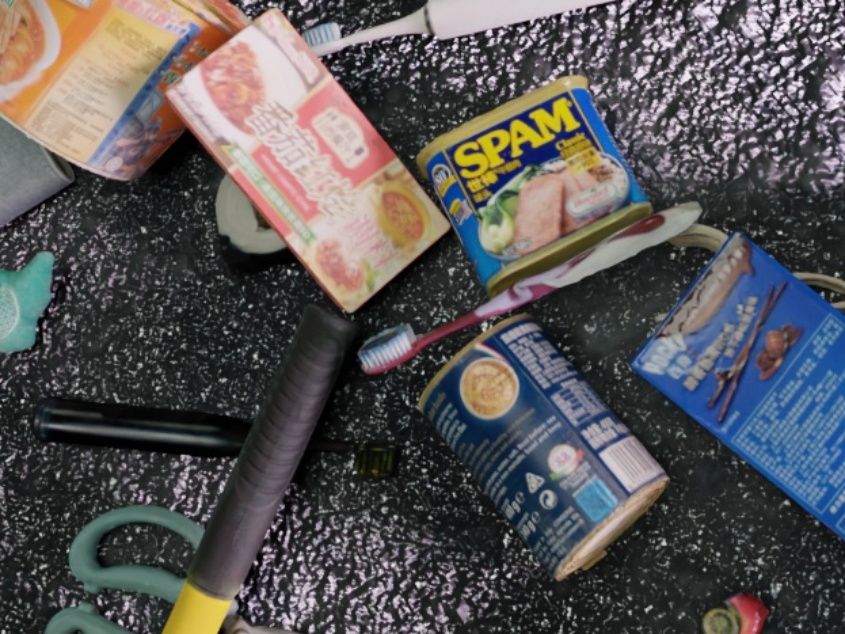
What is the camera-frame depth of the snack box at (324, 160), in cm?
66.7
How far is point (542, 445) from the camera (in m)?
0.581
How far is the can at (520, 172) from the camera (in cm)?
66.1
